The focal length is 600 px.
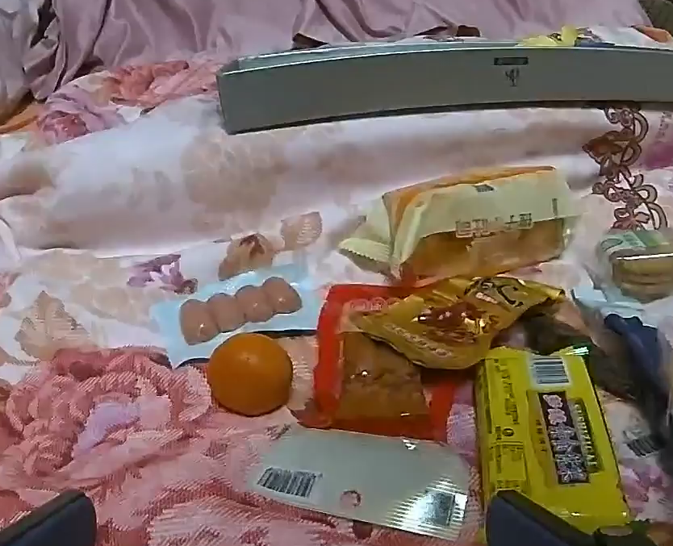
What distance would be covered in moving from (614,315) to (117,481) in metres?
0.229

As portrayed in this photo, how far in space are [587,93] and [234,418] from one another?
1.000ft

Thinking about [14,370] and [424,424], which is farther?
[14,370]

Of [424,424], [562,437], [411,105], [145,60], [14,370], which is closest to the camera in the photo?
[562,437]

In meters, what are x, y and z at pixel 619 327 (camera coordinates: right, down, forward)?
(0.130, 0.022, 0.255)

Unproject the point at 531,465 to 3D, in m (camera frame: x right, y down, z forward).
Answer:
(0.068, 0.064, 0.193)

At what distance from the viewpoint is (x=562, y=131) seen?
1.252ft

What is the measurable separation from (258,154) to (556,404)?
0.234m

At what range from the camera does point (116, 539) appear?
18.5cm

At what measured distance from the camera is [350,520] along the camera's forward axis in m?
0.197

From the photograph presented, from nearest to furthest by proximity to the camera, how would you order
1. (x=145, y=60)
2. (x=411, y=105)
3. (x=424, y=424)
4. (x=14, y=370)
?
(x=424, y=424) → (x=14, y=370) → (x=411, y=105) → (x=145, y=60)

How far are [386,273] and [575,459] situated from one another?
0.558 ft

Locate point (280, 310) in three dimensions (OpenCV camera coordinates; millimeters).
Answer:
(-29, 19, 313)

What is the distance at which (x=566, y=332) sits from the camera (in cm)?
27.5

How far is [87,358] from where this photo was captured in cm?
28.1

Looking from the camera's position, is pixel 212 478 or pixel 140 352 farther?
pixel 140 352

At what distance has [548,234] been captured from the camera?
33.0 cm

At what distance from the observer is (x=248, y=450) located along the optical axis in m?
0.229

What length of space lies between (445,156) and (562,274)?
0.109 m

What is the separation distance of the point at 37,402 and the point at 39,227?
172mm

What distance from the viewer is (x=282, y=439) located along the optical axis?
0.762 feet

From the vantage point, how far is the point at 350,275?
34.8 centimetres

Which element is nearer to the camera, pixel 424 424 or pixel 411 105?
pixel 424 424
